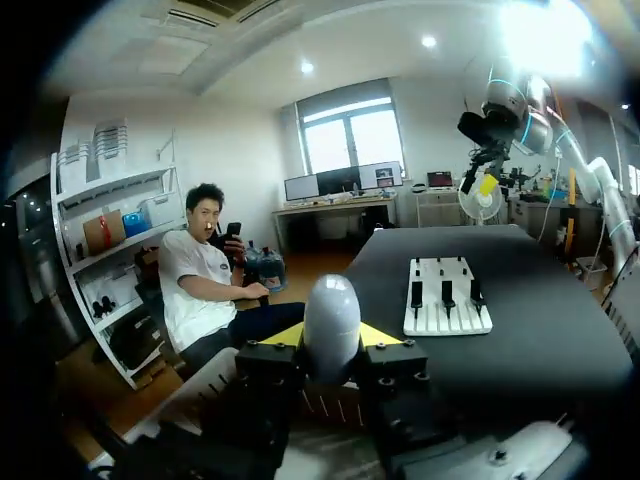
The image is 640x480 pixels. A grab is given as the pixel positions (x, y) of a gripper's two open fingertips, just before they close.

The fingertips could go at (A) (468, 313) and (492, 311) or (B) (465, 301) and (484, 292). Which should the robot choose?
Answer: B

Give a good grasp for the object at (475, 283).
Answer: [[462, 297], [486, 296]]

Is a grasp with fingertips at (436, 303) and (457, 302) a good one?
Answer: Yes

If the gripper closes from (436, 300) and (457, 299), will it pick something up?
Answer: Yes

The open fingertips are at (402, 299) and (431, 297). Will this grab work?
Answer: Yes

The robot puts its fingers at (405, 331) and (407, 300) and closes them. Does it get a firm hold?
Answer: No

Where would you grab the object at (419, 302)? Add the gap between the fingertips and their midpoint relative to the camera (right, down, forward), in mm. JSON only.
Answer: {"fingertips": [[405, 302], [427, 302]], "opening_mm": 41, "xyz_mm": [161, 107, 356]}

